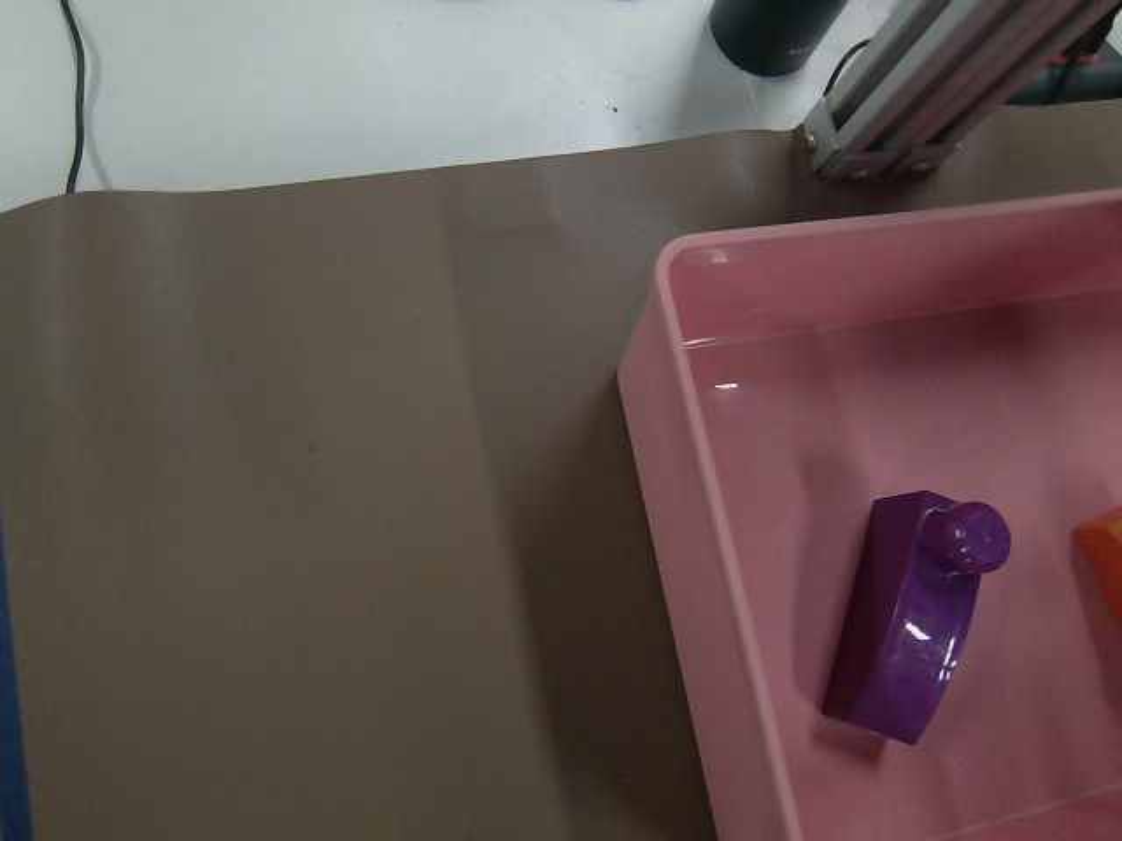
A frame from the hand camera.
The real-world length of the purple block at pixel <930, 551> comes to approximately 3.8 in.
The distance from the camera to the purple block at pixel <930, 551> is 12.5 in.
